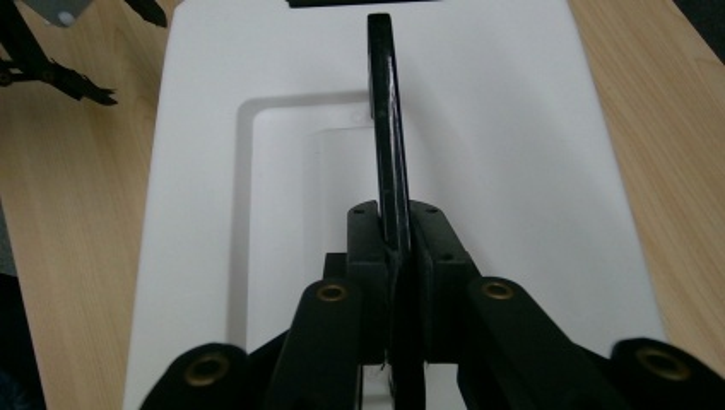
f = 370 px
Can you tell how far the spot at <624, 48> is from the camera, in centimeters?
around 31.8 centimeters
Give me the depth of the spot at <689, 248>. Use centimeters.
around 27.7 centimeters
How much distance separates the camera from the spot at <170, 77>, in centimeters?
around 19.3 centimeters
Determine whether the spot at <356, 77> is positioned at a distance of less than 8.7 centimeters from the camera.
no
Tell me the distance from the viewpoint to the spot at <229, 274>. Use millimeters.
around 164 millimeters
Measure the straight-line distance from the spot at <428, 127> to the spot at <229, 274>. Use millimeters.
around 115 millimeters
